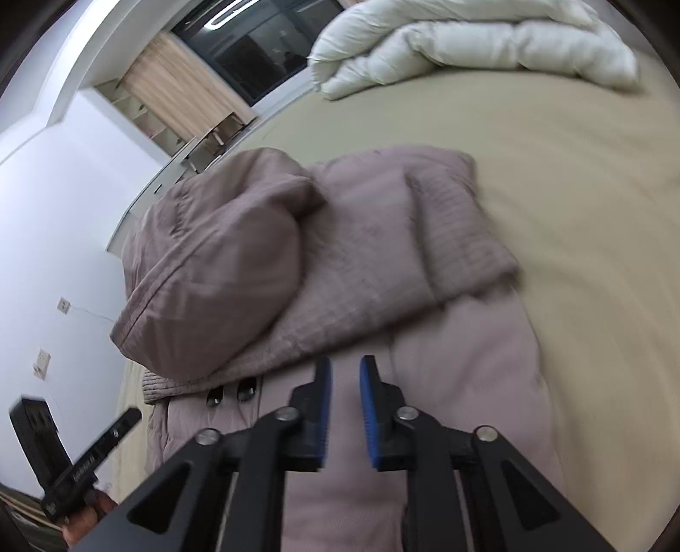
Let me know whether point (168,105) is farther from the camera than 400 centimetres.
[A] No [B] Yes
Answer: A
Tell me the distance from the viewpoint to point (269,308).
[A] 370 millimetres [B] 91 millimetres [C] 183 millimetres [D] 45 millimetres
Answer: C
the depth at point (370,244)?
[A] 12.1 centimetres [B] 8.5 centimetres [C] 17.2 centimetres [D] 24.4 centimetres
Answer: C
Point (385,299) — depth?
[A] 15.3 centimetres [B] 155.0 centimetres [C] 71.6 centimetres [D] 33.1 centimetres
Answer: A
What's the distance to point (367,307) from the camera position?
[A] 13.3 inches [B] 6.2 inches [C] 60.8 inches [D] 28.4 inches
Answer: B
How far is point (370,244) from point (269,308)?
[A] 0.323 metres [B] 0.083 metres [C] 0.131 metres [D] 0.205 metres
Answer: B
